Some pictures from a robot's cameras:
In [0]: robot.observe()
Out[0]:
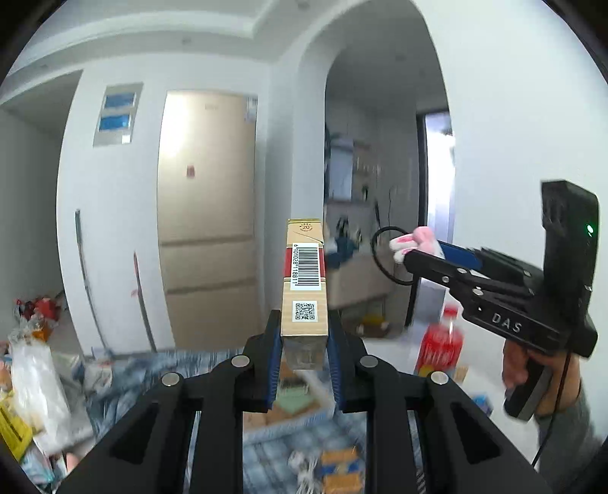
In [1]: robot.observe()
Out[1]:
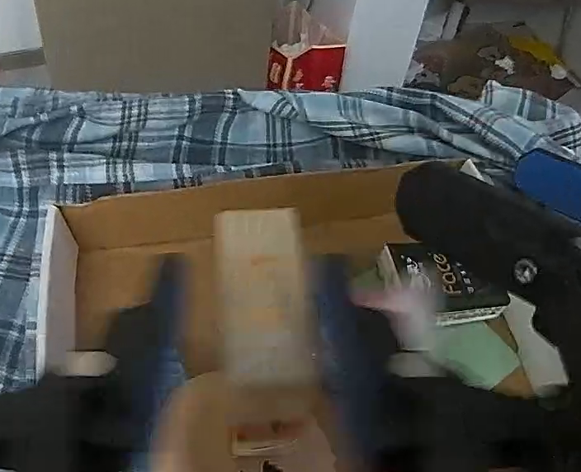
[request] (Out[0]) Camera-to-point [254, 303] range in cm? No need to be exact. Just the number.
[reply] 131
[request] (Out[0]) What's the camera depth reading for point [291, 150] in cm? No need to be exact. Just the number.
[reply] 135
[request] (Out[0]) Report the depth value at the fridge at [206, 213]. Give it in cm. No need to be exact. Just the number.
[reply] 109
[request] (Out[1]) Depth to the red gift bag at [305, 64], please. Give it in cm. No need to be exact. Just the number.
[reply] 126
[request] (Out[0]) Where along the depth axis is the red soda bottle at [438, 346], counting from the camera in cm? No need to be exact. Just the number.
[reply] 37
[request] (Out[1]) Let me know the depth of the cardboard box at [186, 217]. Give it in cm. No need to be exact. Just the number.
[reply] 27
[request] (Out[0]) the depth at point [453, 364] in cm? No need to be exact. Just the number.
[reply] 36
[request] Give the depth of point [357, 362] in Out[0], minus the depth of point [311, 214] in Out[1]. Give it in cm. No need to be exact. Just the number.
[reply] -21
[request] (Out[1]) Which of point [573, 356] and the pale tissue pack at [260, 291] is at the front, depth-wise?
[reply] point [573, 356]
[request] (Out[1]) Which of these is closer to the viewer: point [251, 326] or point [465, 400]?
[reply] point [465, 400]
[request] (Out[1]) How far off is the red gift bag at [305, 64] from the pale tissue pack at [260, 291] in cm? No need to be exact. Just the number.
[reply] 123
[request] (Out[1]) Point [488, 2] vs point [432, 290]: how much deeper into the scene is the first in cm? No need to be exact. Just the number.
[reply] 157
